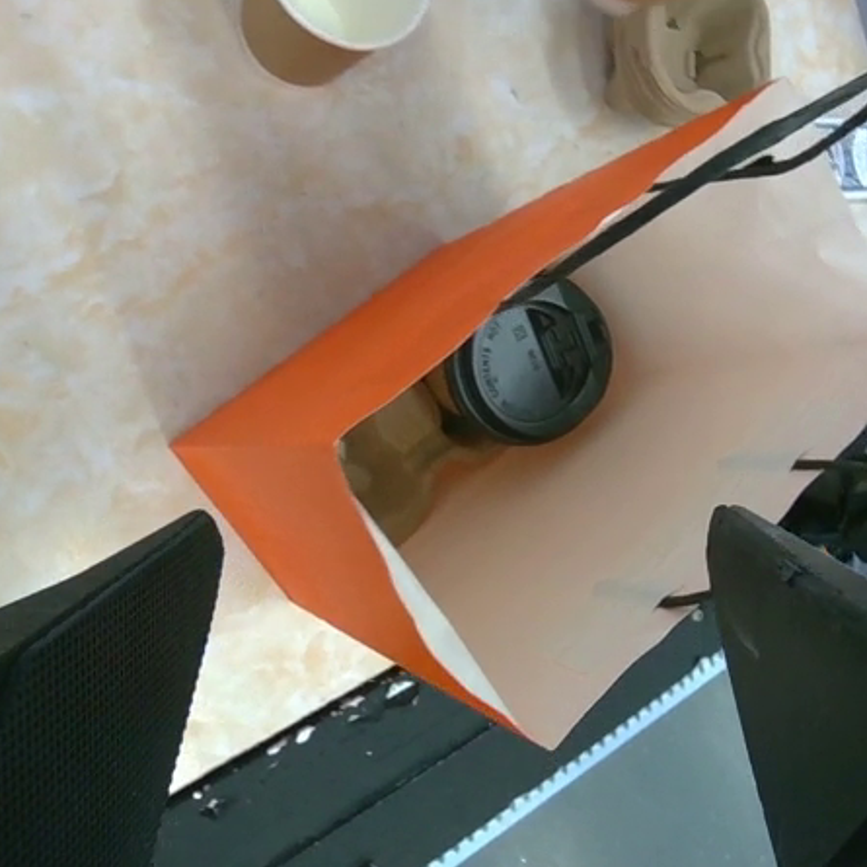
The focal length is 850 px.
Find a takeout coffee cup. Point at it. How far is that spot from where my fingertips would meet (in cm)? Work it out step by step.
Where the fingertips would meet: pixel (463, 528), depth ≈ 14.9 cm
Takeout coffee cup: pixel (332, 0), depth ≈ 44.6 cm
Forward = object depth - fingertip depth = 44.6 - 14.9 = 29.7 cm
Right of the fingertips ≈ -7.0 cm
Down from the fingertips ≈ -24.2 cm
Distance = √(forward² + right² + down²) = √(29.7² + (-7.0)² + (-24.2)²) = 38.9 cm
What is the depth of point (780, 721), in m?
0.12
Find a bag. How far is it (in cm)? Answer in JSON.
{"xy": [751, 316], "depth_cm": 37.0}
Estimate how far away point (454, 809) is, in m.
0.52
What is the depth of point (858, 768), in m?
0.09
